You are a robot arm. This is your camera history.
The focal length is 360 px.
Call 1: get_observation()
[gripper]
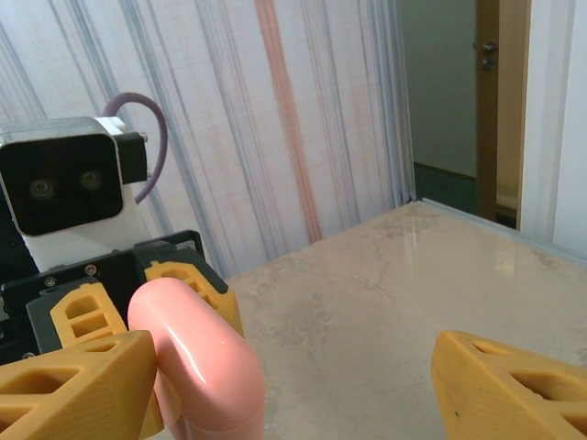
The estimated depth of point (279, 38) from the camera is sixty-seven centimetres.
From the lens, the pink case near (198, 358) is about eight centimetres away.
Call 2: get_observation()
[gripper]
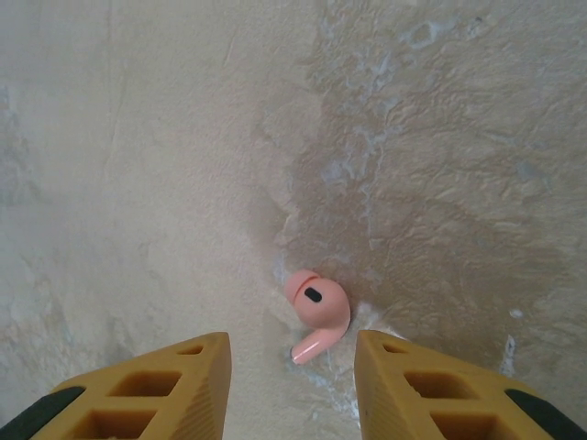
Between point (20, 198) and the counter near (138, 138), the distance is seventeen centimetres.
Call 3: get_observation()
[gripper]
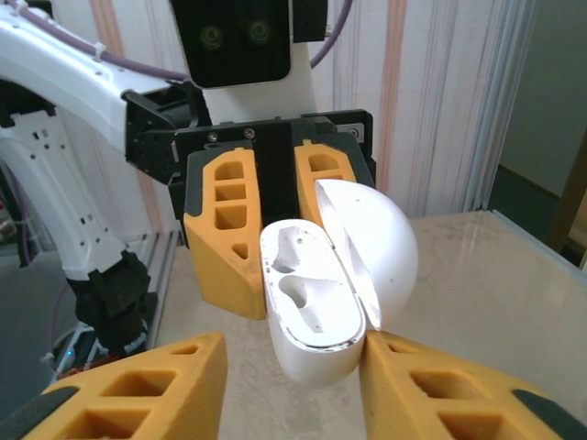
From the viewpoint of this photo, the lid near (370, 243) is eight centimetres away.
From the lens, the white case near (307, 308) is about nine centimetres away.
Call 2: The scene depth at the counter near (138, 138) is seventeen centimetres.
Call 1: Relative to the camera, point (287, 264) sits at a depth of seventy centimetres.
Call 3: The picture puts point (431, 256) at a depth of seventy centimetres.
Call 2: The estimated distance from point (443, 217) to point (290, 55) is seven centimetres.
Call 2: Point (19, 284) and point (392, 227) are thirty-two centimetres apart.
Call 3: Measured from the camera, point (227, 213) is twelve centimetres away.
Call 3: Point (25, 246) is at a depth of sixty-eight centimetres.
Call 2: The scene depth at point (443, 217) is nine centimetres.
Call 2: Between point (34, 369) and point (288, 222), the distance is thirty centimetres.
